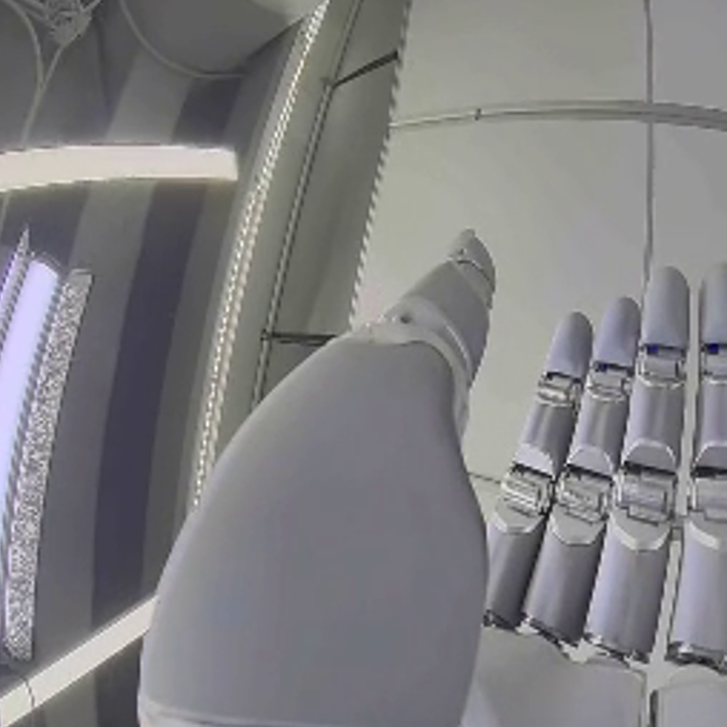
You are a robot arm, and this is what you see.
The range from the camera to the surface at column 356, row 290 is 1.3 m.
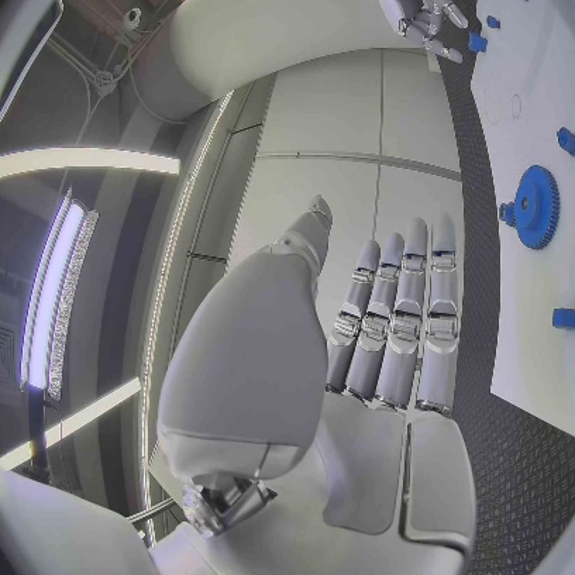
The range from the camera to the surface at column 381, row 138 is 0.9 m.
